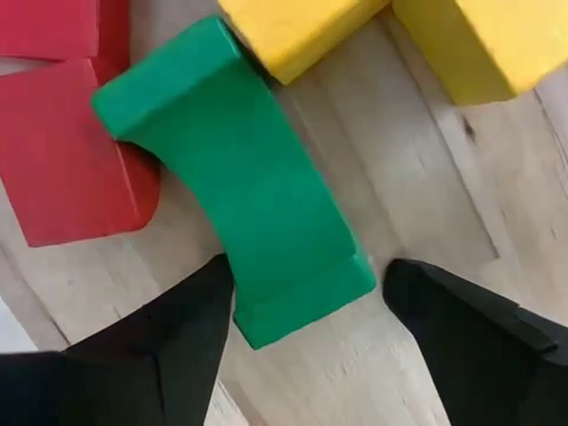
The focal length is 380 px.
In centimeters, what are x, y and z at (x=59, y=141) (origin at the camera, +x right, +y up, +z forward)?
(-5.0, 1.6, 8.6)

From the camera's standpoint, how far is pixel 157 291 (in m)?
0.113

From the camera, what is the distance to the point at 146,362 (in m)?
0.056

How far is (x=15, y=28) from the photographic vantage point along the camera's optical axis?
0.277ft

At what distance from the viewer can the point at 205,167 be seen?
8.6cm

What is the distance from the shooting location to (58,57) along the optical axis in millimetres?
85

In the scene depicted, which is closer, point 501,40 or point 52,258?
point 501,40

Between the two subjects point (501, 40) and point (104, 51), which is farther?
point (104, 51)

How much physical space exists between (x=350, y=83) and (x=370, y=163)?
0.067 feet

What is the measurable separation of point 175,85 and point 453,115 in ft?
0.214

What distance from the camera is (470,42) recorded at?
0.220 feet

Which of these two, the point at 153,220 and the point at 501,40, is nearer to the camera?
the point at 501,40

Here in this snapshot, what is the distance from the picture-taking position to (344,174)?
0.323 ft

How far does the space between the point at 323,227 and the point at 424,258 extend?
0.110 ft

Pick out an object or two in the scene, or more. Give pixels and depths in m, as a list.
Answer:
- flat red block (63,154): 0.086 m
- curved green block (240,178): 0.086 m
- yellow block (294,30): 0.063 m

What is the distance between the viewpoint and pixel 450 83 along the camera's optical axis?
0.287 ft

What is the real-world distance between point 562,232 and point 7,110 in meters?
0.137

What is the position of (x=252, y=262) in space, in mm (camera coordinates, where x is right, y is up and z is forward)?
(-7, -12, 91)
